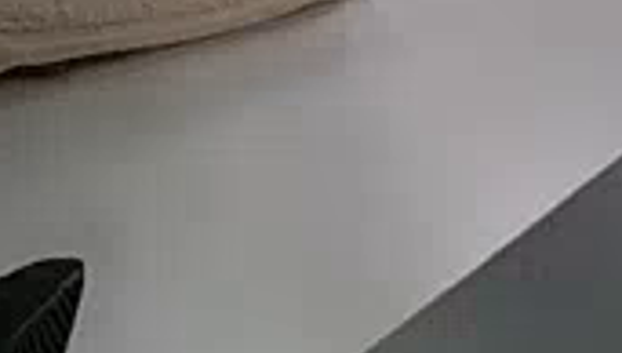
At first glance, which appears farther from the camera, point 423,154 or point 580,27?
point 580,27

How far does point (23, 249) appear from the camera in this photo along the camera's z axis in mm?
254

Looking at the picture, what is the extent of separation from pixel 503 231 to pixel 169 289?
0.419 ft

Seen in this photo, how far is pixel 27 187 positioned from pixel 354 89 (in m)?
0.125

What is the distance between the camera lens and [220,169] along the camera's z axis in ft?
0.928

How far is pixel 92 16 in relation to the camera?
0.277 m

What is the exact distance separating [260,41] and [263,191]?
63 millimetres

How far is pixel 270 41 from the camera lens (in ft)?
1.022

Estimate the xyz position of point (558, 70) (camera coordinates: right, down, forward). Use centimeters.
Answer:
(11.3, -4.8, 35.0)

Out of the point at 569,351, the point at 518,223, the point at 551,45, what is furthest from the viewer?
the point at 569,351

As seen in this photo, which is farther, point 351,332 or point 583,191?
point 583,191

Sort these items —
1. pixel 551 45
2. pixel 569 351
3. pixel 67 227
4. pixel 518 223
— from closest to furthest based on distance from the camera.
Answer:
pixel 67 227 < pixel 518 223 < pixel 551 45 < pixel 569 351

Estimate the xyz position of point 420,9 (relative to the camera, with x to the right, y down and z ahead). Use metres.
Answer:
(0.048, -0.074, 0.341)

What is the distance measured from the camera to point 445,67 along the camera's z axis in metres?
0.332

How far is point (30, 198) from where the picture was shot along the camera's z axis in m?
0.261

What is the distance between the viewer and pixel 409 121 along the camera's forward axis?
0.315 metres

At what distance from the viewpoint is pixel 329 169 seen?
11.63 inches

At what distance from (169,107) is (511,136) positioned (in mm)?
140

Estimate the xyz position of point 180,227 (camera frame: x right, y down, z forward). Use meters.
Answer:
(-0.042, 0.016, 0.270)

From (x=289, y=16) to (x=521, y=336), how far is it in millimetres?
1006

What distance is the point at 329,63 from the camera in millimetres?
315

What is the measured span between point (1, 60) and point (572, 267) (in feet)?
3.887

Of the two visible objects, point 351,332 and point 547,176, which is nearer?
point 351,332
